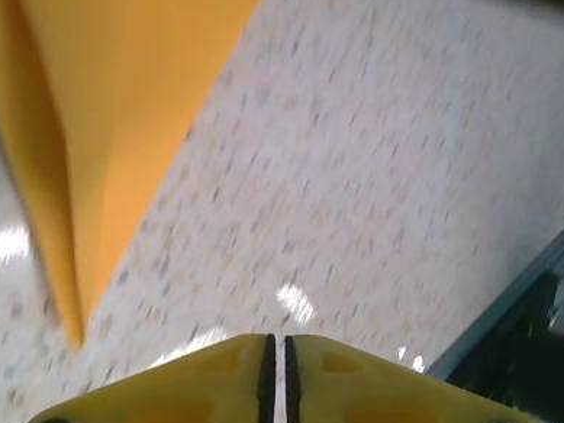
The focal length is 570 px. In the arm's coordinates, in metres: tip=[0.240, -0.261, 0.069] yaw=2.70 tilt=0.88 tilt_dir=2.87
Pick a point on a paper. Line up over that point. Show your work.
Paper: pixel (113, 25)
Going straight down, the gripper lands at: (87, 249)
Gap right in the image ≈ 0.013 m
Gap up in the image ≈ 0.049 m
Image right, in the arm's axes = (cos(yaw), sin(yaw)) = (cos(2.70), sin(2.70)) = (-0.904, 0.427)
Image up, in the arm's axes = (-sin(yaw), cos(yaw)) = (-0.427, -0.904)
Move = gap right * image right + gap up * image up = 0.013 * (-0.904, 0.427) + 0.049 * (-0.427, -0.904) = (-0.033, -0.039) m
Target = tip + move = (0.240, -0.261) + (-0.033, -0.039) = (0.207, -0.300) m
Distance to move = sqrt((-0.033)^2 + (-0.039)^2) = 0.051 m
Already lined up (within 0.02 m)? 0.051 >= 0.02, so no
